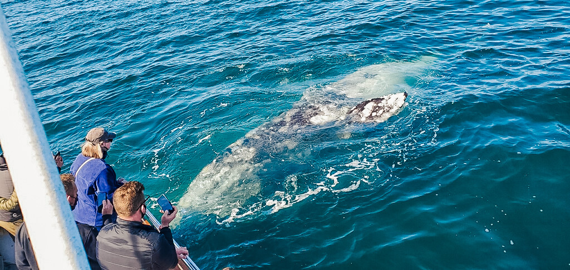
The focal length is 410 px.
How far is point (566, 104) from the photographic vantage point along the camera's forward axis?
11.6m

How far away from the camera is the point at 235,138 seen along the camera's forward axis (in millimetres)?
12922

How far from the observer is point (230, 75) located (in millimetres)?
17188

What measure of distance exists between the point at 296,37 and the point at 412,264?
14.5 meters

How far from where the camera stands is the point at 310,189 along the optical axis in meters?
10.1

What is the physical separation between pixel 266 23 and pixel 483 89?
13.0 meters

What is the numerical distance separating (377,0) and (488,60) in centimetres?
1097

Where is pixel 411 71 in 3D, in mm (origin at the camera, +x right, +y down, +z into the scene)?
(4780, -2395, 15594)

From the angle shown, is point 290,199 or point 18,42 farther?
point 18,42

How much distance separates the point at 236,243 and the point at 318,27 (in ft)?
48.8

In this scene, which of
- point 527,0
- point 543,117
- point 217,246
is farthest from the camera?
point 527,0

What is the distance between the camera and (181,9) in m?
27.7

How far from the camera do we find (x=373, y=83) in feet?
50.1

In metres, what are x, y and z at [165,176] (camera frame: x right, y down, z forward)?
(-3.36, 1.17, 11.55)

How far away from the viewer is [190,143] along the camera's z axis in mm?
12938

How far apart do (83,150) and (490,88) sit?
39.0 feet

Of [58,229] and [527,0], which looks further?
[527,0]

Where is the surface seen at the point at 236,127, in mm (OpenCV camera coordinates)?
(-1591, -236, 13492)

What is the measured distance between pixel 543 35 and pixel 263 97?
11337mm

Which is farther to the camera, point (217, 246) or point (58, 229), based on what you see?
point (217, 246)

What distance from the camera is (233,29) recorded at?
2261 centimetres

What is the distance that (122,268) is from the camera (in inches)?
212

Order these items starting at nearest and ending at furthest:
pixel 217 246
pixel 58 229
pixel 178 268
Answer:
pixel 58 229
pixel 178 268
pixel 217 246
